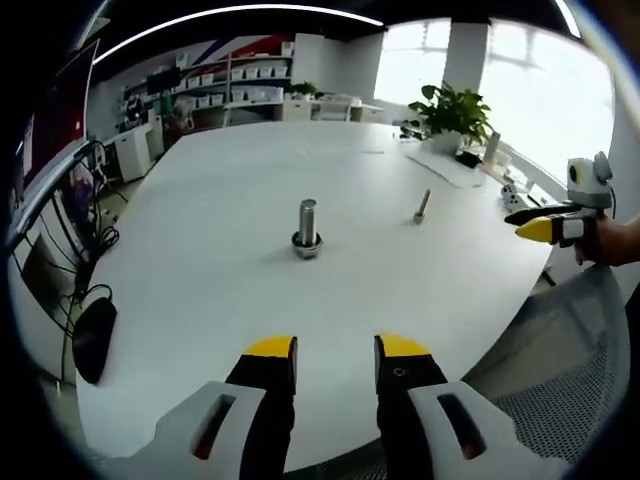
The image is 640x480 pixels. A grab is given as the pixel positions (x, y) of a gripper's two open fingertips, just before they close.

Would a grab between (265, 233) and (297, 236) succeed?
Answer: No

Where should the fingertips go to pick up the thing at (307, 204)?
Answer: [[292, 223], [323, 229]]

